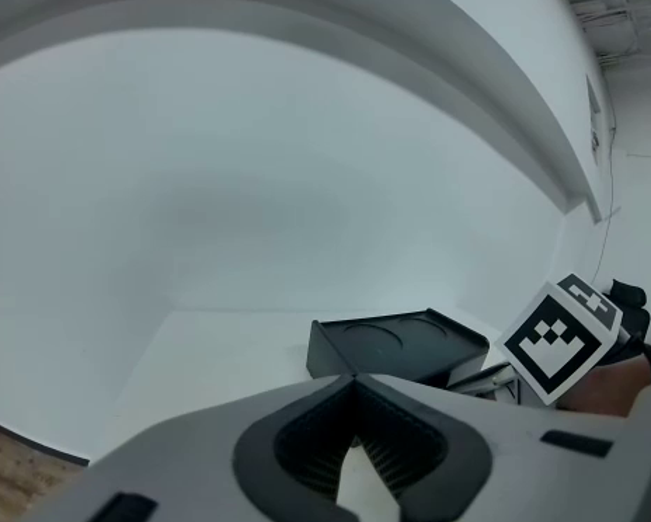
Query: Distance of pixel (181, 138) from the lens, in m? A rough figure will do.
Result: About 0.33 m.
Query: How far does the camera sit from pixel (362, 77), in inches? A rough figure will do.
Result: About 16 in.
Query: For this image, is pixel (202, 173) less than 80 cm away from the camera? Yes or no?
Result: Yes.
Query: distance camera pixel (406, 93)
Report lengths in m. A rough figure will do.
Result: About 0.43 m.
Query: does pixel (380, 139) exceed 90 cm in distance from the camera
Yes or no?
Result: No.
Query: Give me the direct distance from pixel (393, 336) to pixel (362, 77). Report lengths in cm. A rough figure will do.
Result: About 54 cm.
